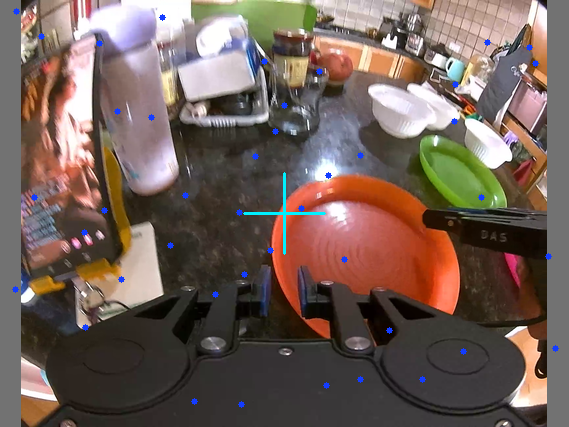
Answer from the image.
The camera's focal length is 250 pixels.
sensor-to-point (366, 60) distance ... 2.239 metres
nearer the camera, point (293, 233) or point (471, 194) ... point (293, 233)
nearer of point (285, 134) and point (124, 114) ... point (124, 114)
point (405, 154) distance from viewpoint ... 0.355 metres
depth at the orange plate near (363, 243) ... 0.219 metres
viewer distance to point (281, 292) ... 0.194 metres
